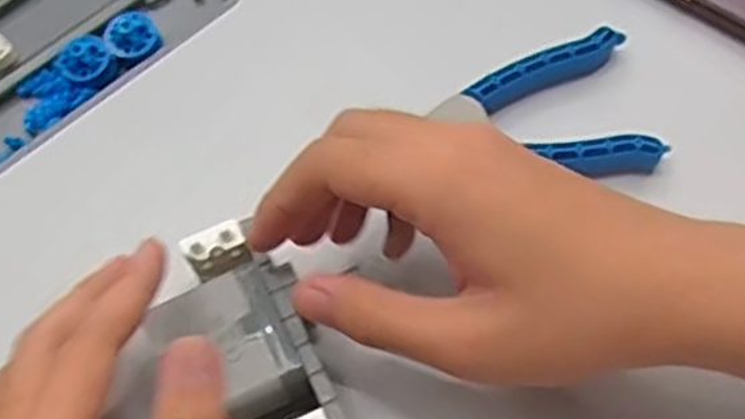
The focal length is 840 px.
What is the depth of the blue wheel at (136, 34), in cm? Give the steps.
Opposite edges: (110, 51), (154, 21)
Physical span ≈ 2.6 cm
Span in pixels = sqrt((154 - 110)^2 + (51 - 21)^2) = 53 px
Depth = focal length * physical span / span in pixels = 840 * 2.6 / 53 = 41.2 cm
